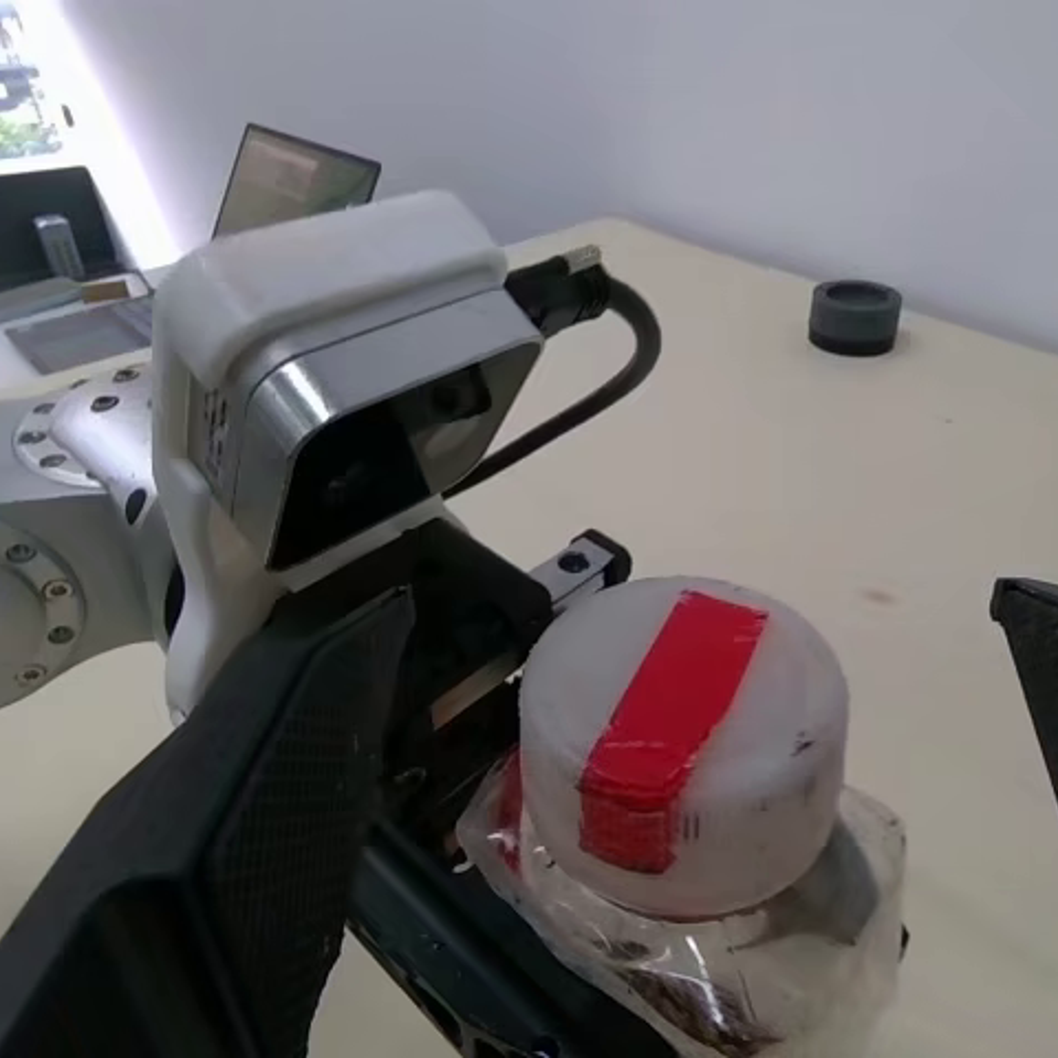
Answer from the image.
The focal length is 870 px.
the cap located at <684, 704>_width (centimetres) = 3.7
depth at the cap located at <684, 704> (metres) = 0.098
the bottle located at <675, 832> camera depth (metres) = 0.091
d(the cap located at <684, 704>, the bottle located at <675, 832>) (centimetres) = 1.4
